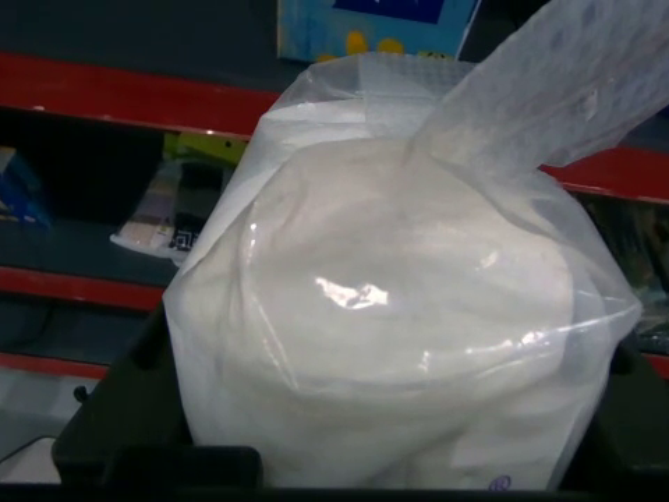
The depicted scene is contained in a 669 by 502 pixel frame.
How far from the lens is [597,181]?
0.344m

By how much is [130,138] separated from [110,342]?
486mm

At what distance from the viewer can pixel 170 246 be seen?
2.194 ft

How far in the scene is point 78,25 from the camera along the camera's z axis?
342 mm

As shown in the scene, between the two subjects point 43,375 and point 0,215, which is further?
point 43,375

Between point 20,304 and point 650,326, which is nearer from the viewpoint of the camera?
point 650,326

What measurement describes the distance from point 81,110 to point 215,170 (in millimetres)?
397

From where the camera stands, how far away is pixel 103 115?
32.8 centimetres

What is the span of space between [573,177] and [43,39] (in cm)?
40.8

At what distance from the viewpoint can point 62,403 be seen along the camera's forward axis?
1.011 metres

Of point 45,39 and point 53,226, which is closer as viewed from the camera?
point 45,39

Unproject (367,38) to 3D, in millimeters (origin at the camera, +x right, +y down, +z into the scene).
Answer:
(22, -145, 309)

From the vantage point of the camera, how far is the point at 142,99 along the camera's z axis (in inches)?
12.85

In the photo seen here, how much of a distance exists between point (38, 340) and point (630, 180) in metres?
1.126

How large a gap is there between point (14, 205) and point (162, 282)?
9.44 inches

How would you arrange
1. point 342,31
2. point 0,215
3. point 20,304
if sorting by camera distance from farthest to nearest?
1. point 20,304
2. point 0,215
3. point 342,31

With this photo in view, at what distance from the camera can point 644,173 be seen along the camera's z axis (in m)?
0.345

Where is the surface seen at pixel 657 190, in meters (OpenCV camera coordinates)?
(0.245, -0.046, 0.346)

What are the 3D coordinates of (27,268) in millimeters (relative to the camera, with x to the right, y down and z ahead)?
(-468, 27, 680)

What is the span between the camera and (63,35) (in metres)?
0.335

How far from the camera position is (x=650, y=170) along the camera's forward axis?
0.345 metres

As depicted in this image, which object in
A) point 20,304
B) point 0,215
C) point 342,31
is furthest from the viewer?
point 20,304

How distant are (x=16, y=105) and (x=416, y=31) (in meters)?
0.291
